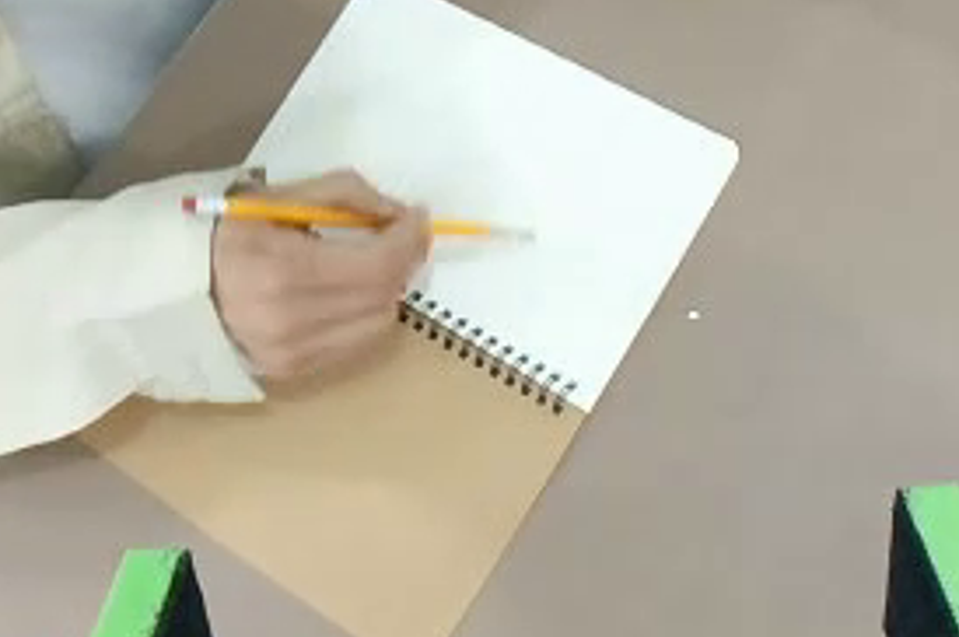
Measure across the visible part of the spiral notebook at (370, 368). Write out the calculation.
Physical size: about 28.0 cm
Edges: (253, 565), (557, 58)
Apparent size = sqrt((557 - 253)^2 + (565 - 58)^2) = 591 px
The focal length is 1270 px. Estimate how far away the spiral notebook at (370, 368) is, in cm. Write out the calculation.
Depth = focal length * physical size / apparent size = 1270 * 28.0 / 591 = 60.2 cm
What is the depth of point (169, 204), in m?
0.544
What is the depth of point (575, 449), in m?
0.549
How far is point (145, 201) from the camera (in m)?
0.549
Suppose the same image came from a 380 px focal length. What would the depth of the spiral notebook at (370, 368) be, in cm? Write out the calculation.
Depth = focal length * physical size / apparent size = 380 * 28.0 / 591 = 18.0 cm
